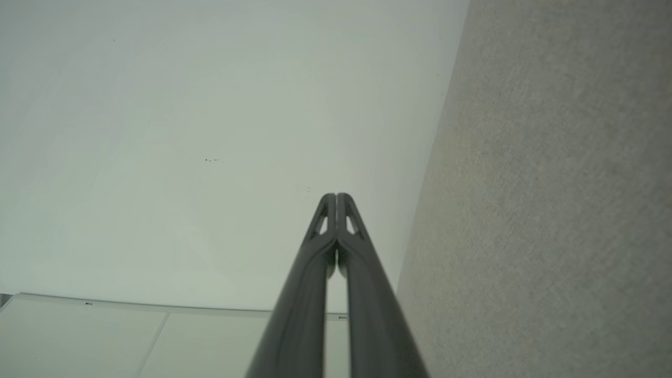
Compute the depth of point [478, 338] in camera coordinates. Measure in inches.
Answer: That's 9.2 inches.
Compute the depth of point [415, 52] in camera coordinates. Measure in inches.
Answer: That's 17.9 inches.
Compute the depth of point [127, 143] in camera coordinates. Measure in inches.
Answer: That's 20.7 inches.
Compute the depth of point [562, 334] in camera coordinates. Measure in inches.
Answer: That's 5.8 inches.
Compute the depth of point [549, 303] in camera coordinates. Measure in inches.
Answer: That's 6.2 inches.
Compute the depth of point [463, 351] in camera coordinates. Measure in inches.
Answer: That's 10.2 inches.
